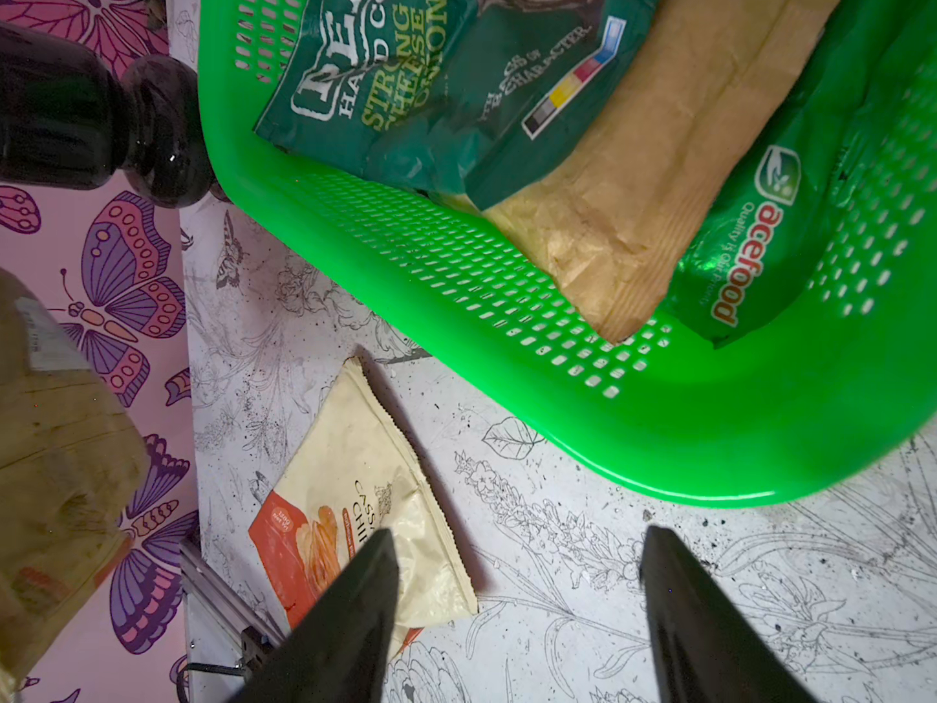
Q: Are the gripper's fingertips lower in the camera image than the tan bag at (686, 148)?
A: Yes.
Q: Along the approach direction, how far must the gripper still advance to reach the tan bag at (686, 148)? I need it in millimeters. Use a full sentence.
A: The along-axis distance from the fingertips to the tan bag at (686, 148) works out to 96 millimeters.
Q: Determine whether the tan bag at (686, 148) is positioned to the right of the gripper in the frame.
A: yes
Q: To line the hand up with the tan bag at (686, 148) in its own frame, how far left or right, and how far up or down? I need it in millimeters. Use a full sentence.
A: In the gripper's own frame, pointing the fingers straight at the tan bag at (686, 148) calls for a shift of 55 millimeters right and 66 millimeters up.
